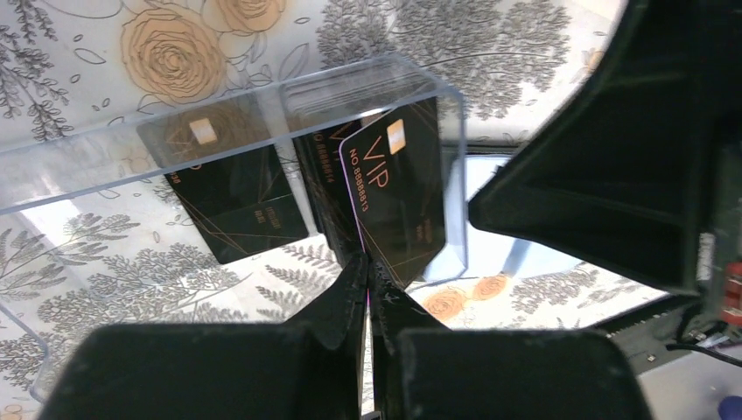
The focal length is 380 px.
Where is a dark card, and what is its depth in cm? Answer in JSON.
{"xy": [233, 190], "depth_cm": 18.9}
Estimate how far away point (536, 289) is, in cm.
31.3
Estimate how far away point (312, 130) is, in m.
0.134
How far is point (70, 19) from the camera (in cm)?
14.0
